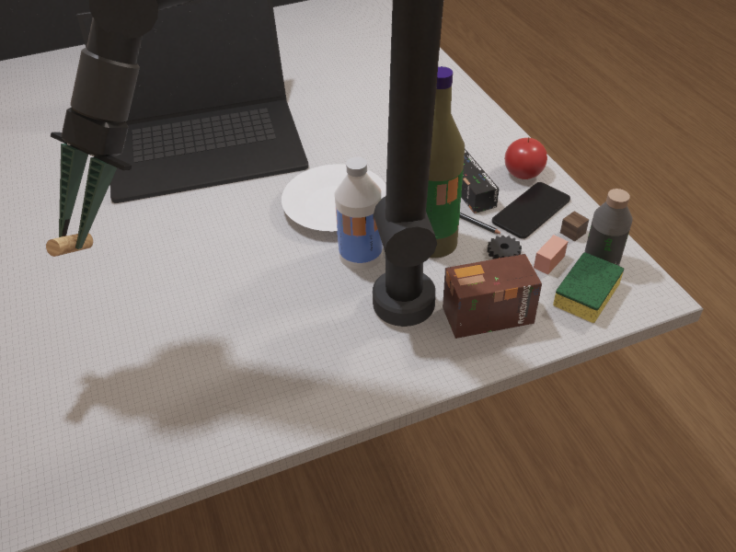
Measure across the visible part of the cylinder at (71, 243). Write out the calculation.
True size ≈ 5.7 cm
Opposite edges: (46, 249), (92, 238)
Size in the image = sqrt((92 - 46)^2 + (249 - 238)^2) = 47 px
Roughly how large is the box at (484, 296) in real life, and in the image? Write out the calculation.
True size ≈ 13.9 cm
Opposite edges: (443, 304), (541, 287)
Size in the image = sqrt((541 - 443)^2 + (304 - 287)^2) = 99 px
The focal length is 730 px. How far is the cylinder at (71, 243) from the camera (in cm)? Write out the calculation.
Depth = focal length * true size / size in the image = 730 * 5.7 / 47 = 88.5 cm
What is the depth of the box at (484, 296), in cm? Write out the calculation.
Depth = focal length * true size / size in the image = 730 * 13.9 / 99 = 102.5 cm
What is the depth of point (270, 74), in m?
1.446
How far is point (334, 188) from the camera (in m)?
1.280
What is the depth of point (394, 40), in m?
0.779
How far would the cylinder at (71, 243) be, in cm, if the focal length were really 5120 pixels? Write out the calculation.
Depth = focal length * true size / size in the image = 5120 * 5.7 / 47 = 620.9 cm
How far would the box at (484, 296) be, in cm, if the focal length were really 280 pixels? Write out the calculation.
Depth = focal length * true size / size in the image = 280 * 13.9 / 99 = 39.3 cm
